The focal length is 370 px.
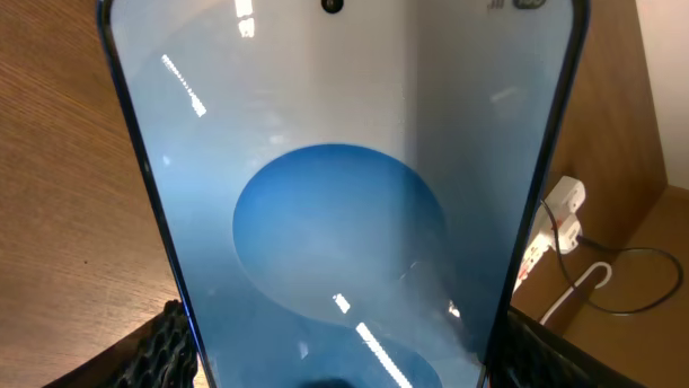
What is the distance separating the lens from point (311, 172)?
0.076 m

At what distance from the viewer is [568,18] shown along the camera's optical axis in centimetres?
6.0

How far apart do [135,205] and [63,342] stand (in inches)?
4.64

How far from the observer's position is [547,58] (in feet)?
0.203

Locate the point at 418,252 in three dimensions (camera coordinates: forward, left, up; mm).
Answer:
(81, -16, -13)

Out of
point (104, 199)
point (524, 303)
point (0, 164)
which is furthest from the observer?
point (524, 303)

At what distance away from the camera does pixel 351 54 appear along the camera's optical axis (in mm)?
68

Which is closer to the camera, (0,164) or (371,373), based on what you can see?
(371,373)

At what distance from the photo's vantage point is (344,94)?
0.070m

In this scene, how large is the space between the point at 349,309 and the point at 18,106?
0.236m

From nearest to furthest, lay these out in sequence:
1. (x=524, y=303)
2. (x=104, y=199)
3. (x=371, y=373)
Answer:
(x=371, y=373), (x=104, y=199), (x=524, y=303)

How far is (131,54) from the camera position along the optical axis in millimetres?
68

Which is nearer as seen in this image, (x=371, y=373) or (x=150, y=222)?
(x=371, y=373)

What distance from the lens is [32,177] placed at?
8.78 inches

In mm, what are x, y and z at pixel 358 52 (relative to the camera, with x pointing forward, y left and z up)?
(68, -2, 26)

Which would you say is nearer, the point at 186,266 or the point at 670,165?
the point at 186,266

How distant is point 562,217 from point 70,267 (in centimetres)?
55.8

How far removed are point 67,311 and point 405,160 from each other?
11.73 inches

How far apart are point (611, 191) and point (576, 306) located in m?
0.292

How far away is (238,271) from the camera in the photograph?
0.083 meters

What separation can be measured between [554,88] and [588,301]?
3.164 feet

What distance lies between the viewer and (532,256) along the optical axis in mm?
543

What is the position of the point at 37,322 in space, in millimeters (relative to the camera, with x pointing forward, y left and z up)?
(255, 215, -90)
